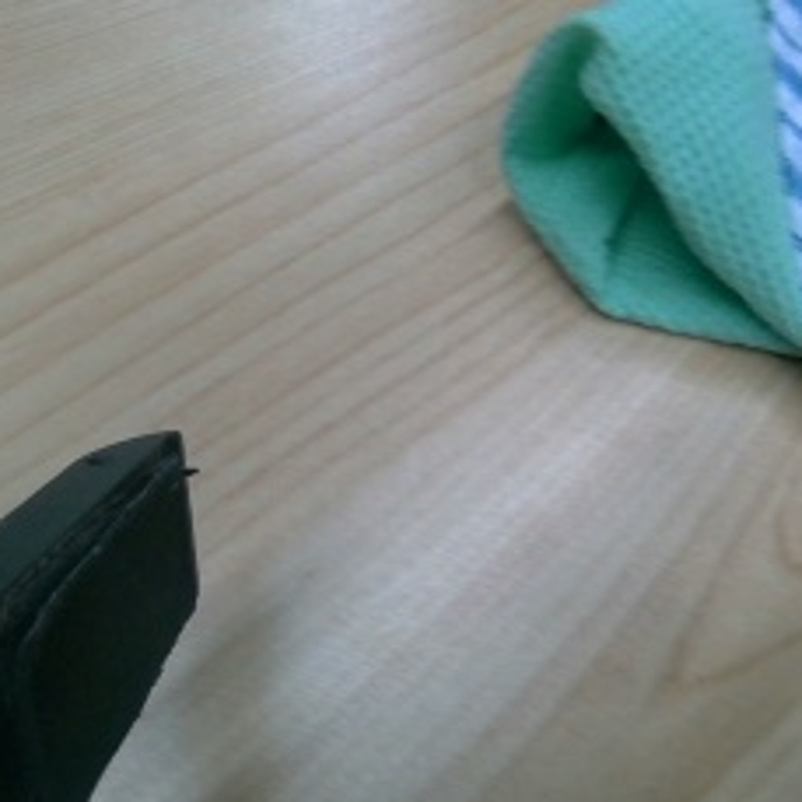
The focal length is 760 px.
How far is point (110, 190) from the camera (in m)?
0.156
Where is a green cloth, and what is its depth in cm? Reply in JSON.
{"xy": [698, 274], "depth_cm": 14.5}
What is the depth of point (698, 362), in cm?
14.3
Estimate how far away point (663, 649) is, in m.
0.117
